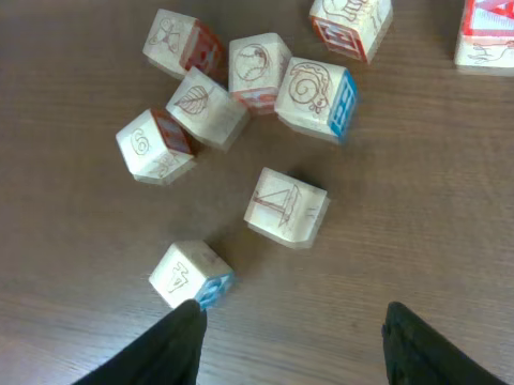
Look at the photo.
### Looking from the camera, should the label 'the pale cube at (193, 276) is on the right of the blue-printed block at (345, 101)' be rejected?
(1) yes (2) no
1

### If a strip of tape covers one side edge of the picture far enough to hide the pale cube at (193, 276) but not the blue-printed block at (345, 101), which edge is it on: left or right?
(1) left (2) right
1

